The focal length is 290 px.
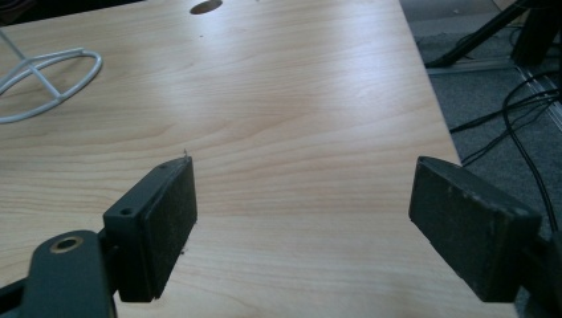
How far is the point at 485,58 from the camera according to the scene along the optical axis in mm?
1155

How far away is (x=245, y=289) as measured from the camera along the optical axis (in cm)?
13.9

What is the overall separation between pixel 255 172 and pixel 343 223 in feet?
0.213

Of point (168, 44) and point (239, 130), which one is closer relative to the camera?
point (239, 130)

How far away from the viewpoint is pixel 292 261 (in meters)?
0.144

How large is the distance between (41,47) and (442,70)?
1.297m

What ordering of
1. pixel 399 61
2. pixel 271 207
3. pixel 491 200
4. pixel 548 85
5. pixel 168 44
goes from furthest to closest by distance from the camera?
1. pixel 548 85
2. pixel 168 44
3. pixel 399 61
4. pixel 271 207
5. pixel 491 200

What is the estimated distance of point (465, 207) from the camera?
2.88 inches

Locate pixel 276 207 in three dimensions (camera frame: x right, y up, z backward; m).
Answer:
(-0.002, -0.028, -0.166)

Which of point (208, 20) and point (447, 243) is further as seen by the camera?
point (208, 20)

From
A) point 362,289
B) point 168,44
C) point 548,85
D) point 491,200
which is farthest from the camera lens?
point 548,85

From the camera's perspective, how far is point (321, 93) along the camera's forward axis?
225mm

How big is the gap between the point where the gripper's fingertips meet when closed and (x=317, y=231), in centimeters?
5.2

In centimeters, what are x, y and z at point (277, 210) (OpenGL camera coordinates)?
(-0.2, -2.9, -16.5)

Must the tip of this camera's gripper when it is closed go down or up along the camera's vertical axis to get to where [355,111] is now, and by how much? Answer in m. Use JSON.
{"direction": "up", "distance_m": 0.040}

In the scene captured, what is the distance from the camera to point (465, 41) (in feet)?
3.666

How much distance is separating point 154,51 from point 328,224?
0.306 metres

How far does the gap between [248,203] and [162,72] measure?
206 millimetres

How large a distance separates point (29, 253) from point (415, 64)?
0.975 ft

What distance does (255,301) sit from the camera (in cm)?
13.5

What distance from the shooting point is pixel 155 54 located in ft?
1.098

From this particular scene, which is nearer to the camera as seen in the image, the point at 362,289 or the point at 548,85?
the point at 362,289

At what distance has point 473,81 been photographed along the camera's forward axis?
44.25 inches

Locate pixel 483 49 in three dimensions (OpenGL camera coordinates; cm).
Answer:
(85.1, 45.8, -120.0)

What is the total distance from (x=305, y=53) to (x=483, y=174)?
850 millimetres

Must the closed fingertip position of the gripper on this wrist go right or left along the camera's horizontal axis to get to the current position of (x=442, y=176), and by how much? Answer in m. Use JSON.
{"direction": "right", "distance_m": 0.037}

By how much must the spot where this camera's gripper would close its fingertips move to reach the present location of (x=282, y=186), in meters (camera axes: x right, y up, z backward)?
(-0.007, -0.010, -0.062)
